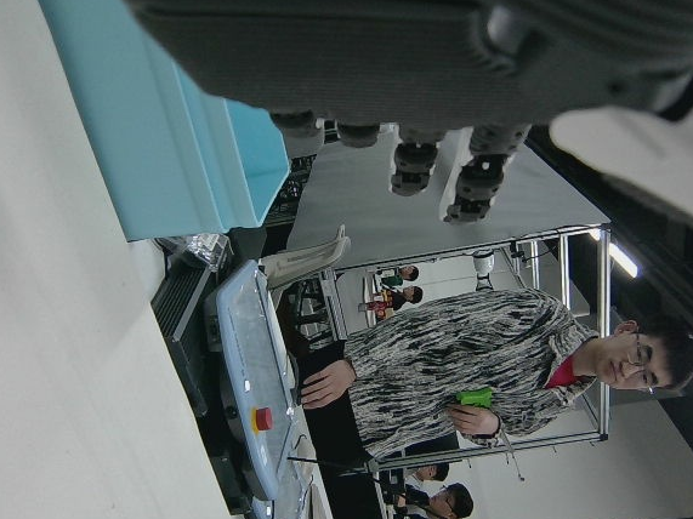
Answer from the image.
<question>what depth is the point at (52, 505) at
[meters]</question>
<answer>The depth is 0.362 m.</answer>
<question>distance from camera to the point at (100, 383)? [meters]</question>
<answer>Looks like 0.435 m.</answer>
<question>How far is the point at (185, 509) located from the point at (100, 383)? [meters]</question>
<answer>roughly 0.182 m</answer>
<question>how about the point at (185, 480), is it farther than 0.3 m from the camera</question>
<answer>Yes</answer>
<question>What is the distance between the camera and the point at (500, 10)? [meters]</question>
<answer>Somewhere near 0.070 m.</answer>
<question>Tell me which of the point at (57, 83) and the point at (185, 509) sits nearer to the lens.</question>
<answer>I'd say the point at (57, 83).</answer>
